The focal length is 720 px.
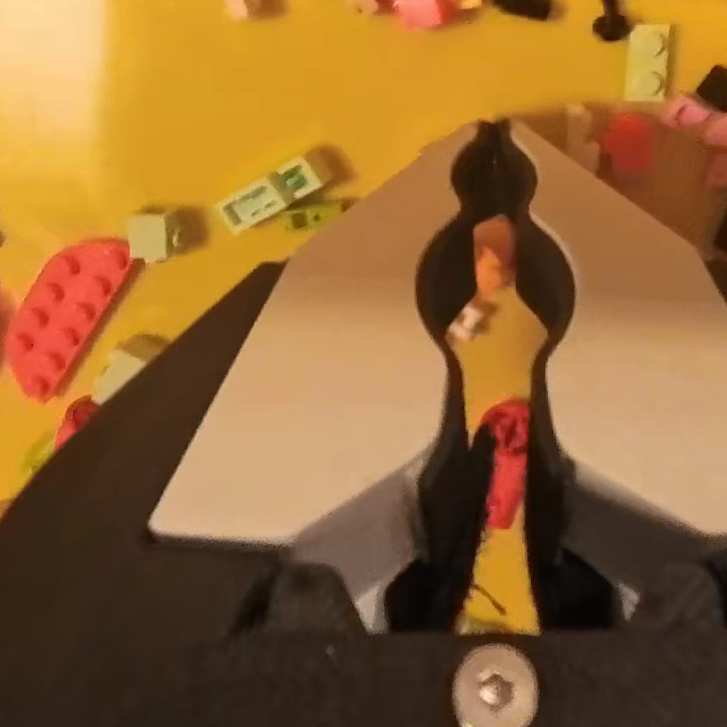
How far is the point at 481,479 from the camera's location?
0.179m

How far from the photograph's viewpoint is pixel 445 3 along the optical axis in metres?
0.129

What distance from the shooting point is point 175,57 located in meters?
0.152

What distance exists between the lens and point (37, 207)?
0.175 metres

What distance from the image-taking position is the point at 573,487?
0.236 ft

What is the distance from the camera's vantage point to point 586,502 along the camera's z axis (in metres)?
0.072

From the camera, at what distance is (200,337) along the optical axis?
91 millimetres
